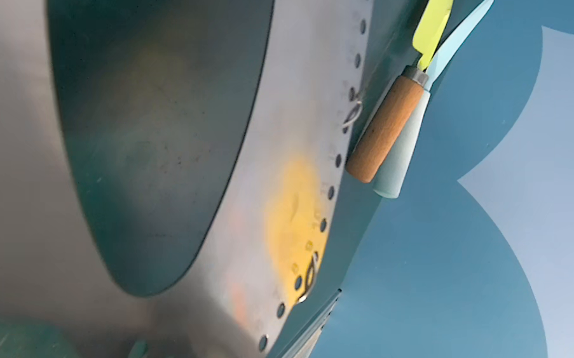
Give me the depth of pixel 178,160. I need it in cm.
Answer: Approximately 14.2 centimetres
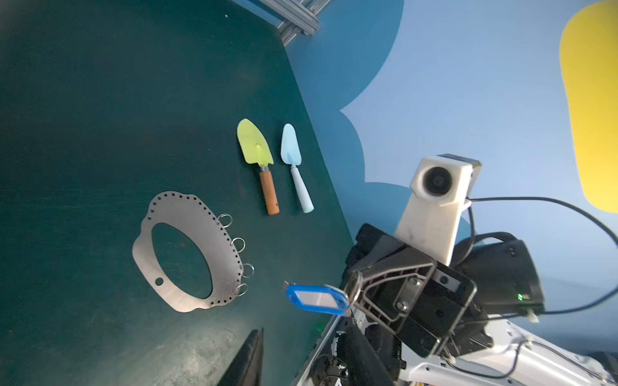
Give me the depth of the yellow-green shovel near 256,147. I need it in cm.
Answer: Approximately 42.6 centimetres
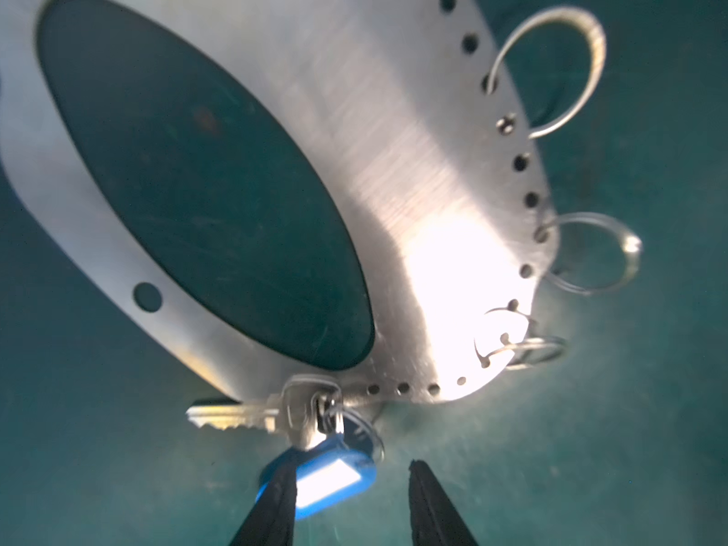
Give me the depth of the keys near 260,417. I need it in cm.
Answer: Approximately 10.1 centimetres
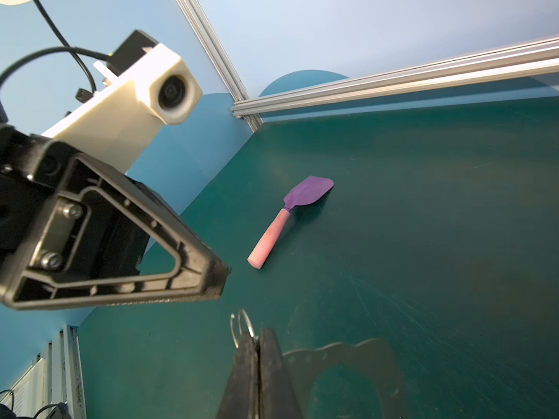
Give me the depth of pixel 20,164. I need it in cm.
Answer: Approximately 9.1 centimetres
